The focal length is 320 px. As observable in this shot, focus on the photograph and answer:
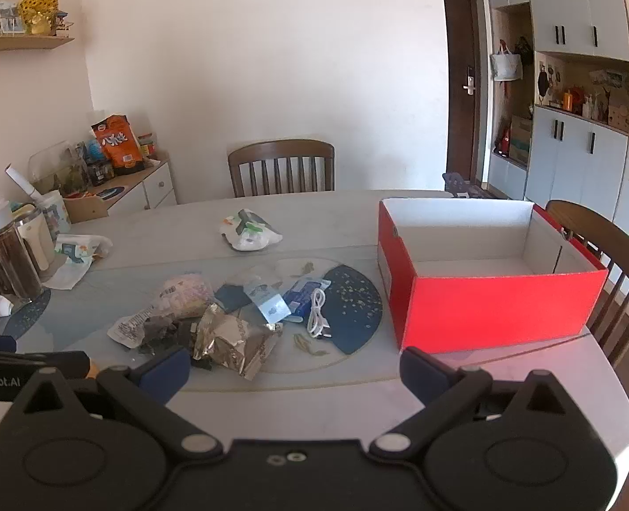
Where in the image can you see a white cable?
[318,313]

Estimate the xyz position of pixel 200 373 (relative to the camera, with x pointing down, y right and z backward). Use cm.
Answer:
(13.5, -12.9, -34.2)

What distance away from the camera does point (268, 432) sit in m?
0.277

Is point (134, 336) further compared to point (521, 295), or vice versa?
point (134, 336)

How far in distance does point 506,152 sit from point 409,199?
2.800 m

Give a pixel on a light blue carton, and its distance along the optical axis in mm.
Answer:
(267, 304), 381 mm

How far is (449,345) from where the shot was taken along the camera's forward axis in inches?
13.63

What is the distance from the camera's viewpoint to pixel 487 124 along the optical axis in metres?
2.698

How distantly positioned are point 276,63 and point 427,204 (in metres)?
1.067

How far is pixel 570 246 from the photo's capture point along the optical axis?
1.200 feet

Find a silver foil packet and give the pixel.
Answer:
[236, 343]

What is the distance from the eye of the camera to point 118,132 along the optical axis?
105.9 cm

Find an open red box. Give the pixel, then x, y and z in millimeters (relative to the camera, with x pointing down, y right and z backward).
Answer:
[490,297], at (41, 183, -305)

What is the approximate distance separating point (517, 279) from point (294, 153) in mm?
1196

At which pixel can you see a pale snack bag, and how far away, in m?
(186,295), 0.408 m

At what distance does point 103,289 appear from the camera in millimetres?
502

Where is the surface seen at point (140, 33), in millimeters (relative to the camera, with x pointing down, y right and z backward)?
(-987, -737, -1044)

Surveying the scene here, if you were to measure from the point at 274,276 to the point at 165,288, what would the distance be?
0.170m

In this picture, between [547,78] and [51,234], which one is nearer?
[51,234]

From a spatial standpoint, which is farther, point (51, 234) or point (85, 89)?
point (85, 89)

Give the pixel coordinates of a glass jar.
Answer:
(13, 257)

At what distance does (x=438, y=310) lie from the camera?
31.7cm

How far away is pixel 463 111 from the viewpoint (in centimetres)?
281.3
